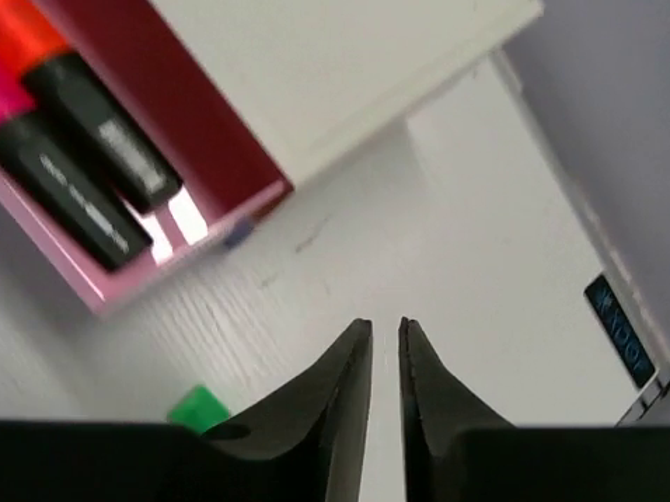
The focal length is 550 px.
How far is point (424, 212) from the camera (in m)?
0.421
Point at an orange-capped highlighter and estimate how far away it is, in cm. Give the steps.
Pixel: (4, 17)
Edges: (52, 114), (97, 76)
Size in the image = sqrt((97 - 52)**2 + (114 - 76)**2) = 59 px
Actual size ~ 2.5 cm
Distance = focal length * actual size / size in the image = 550 * 2.5 / 59 = 23.3 cm
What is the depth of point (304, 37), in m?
0.218
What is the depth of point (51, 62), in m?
0.226
